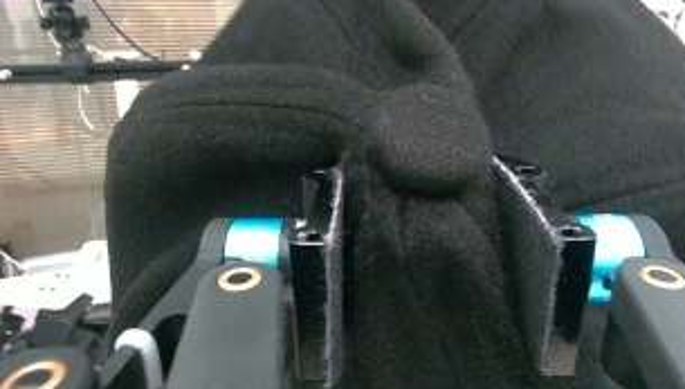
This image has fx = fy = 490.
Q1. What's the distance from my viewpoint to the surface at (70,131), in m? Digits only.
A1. 2.52

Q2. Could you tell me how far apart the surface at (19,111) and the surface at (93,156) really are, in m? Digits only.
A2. 0.38

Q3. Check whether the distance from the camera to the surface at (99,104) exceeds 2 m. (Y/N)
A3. Y

